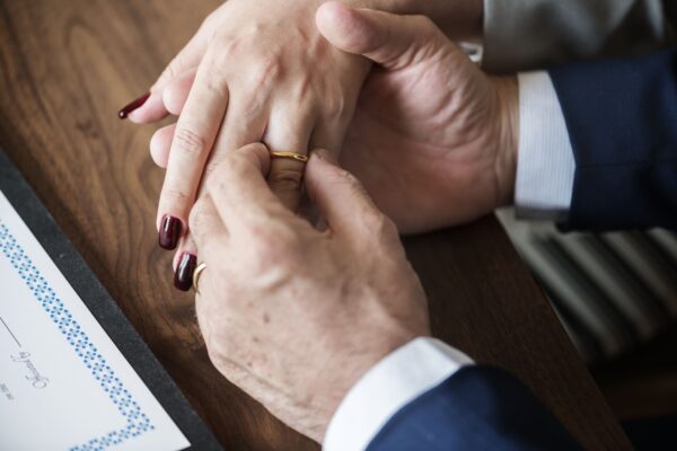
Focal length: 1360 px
distance from camera to the white shirt cuff @ column 543, row 151, in cm? Tell me briefly.
Around 67.8 centimeters.
